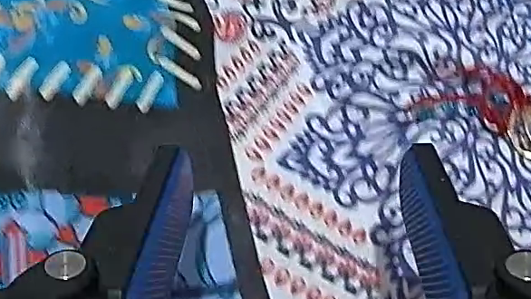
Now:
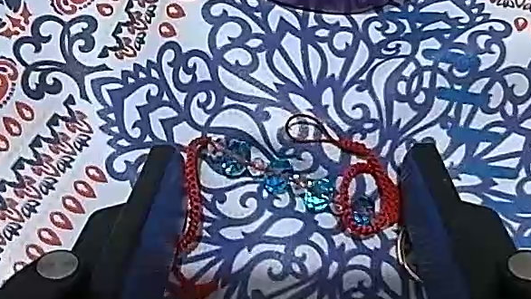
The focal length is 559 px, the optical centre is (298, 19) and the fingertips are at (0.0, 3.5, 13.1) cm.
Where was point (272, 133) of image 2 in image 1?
[430, 51]
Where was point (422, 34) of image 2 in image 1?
[515, 5]
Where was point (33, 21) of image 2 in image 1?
out of view
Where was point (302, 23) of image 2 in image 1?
out of view
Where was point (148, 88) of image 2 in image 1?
[339, 30]
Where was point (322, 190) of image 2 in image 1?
[462, 89]
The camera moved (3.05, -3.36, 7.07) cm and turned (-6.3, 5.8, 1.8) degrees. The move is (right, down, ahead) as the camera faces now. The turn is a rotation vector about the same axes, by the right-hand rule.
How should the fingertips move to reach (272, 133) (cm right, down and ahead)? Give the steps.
Match in image 1: (430, 51)
Lens distortion: small
With the camera's turn undone = (430, 51) rotated by (6.3, -5.8, -1.8) degrees = (371, -14)
Disparity in y = -14 - 133 = -147 px
Pixels from centre = -14 - 19 = -33 px
Depth = (focal length * move down - pixels from centre * move ahead) / disparity = (559 * (-3.36) - (-33) * 7.07) / (-147) = (-1878.24 - (-233.31)) / (-147) = -1644.93 / (-147) = 11.2 cm
Right of the camera = (x - centre x) * depth / focal length = (272 - 298) * 11.2 / 559 = -0.5 cm
Down from the camera = (y - centre y) * depth / focal length = (133 - 19) * 11.2 / 559 = 2.3 cm
Offset = (right, down, depth) - fingertips = (-0.5, 2.3, 11.2) - (0.0, 3.5, 13.1) = (-0.5, -1.2, -1.9) cm
Is that point where the fingertips would close? maybe
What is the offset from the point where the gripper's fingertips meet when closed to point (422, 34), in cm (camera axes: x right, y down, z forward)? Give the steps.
Match in image 1: (515, 5)
Lens distortion: large, but it has little effect on this depth
With the camera's turn undone = (515, 5) rotated by (6.3, -5.8, -1.8) degrees = (452, -61)
Disparity in y = -61 - 34 = -95 px
Pixels from centre = -61 - 19 = -80 px
Depth = (focal length * move down - pixels from centre * move ahead) / disparity = (559 * (-3.36) - (-80) * 7.07) / (-95) = (-1878.24 - (-565.6)) / (-95) = -1312.64 / (-95) = 13.8 cm
Right of the camera = (x - centre x) * depth / focal length = (422 - 298) * 13.8 / 559 = 3.1 cm
Down from the camera = (y - centre y) * depth / focal length = (34 - 19) * 13.8 / 559 = 0.4 cm
Offset = (right, down, depth) - fingertips = (3.1, 0.4, 13.8) - (0.0, 3.5, 13.1) = (3.1, -3.1, 0.7) cm
Is that point where the fingertips would close? no
